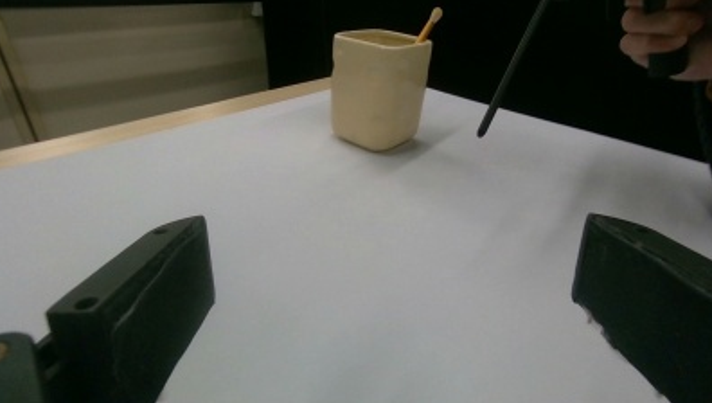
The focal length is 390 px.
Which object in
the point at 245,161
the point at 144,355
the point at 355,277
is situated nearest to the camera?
the point at 144,355

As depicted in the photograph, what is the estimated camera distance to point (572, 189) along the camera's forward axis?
38.8 centimetres

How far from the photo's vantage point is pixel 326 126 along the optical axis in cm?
47.1

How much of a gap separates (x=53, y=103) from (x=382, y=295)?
1450mm

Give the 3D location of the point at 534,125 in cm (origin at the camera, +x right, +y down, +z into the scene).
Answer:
(24.7, -10.6, 54.0)

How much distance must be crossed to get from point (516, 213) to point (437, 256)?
0.104 meters

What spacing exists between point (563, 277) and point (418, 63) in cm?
23.9

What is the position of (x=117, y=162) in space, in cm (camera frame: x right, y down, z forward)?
(-22.2, -3.6, 35.7)

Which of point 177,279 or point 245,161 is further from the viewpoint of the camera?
point 245,161

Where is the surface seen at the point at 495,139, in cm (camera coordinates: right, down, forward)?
(17.1, -7.6, 48.1)

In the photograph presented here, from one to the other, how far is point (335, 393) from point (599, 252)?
0.150 m

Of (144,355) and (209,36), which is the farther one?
(209,36)

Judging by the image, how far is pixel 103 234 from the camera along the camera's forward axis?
0.890 feet

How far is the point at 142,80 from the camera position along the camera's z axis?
55.72 inches

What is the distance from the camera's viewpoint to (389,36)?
43.3 cm

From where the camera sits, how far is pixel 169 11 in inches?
54.85

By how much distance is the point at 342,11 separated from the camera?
1173 millimetres

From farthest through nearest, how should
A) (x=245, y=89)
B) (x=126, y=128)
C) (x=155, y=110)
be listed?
(x=245, y=89), (x=155, y=110), (x=126, y=128)

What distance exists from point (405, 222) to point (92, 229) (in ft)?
0.762

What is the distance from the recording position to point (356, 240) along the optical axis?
0.290 meters

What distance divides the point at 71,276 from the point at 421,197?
10.47 inches

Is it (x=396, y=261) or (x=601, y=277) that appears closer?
(x=601, y=277)

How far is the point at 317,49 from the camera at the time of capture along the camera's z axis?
1.289m
